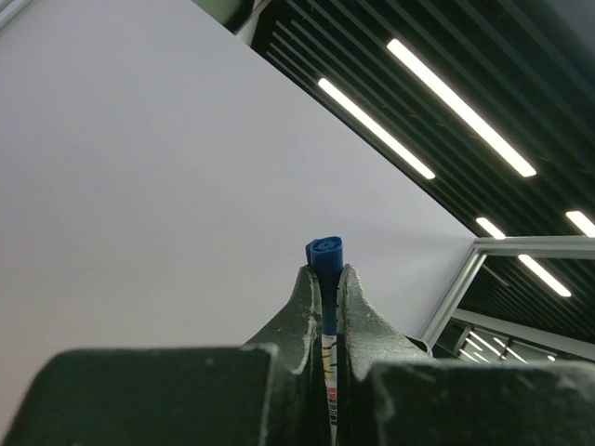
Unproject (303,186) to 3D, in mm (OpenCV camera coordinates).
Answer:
(14, -77, 847)

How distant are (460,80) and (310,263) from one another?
2342mm

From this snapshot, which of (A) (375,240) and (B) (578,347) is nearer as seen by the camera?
(A) (375,240)

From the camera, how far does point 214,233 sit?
2.625 ft

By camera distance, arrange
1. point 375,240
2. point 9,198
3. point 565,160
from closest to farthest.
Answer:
1. point 9,198
2. point 375,240
3. point 565,160

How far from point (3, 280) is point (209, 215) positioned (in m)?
0.354

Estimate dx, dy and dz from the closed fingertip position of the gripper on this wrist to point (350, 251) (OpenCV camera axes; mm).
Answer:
(104, 42, 716)

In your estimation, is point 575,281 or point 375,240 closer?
point 375,240

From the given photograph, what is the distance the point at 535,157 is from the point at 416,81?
33.26 inches

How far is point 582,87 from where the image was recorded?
1.667 metres

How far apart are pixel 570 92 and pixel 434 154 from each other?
3.691 ft

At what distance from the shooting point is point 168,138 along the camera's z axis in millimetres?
790

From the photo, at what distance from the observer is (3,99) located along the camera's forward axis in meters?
0.729

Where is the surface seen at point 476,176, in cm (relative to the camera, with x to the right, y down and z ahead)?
(127.4, -33.4, 275.5)

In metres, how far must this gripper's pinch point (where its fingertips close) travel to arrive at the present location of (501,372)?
0.118

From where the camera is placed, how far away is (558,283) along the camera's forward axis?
3313 mm

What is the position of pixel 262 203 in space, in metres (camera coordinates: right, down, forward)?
(-0.069, -0.039, 0.825)

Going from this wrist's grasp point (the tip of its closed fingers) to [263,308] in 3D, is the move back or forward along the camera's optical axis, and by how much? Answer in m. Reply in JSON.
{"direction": "forward", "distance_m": 0.665}

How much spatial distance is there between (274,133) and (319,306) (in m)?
0.765

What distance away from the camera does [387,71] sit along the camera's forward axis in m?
2.472

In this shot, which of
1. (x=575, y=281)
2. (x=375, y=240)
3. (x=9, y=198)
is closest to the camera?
(x=9, y=198)

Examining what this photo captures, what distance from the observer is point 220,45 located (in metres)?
0.823

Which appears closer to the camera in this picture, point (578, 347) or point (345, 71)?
point (345, 71)

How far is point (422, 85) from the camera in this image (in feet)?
7.836

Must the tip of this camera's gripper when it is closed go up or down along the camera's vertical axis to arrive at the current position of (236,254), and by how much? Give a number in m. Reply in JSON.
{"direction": "down", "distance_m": 0.042}

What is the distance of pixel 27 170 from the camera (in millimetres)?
732

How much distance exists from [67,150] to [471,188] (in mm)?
2746
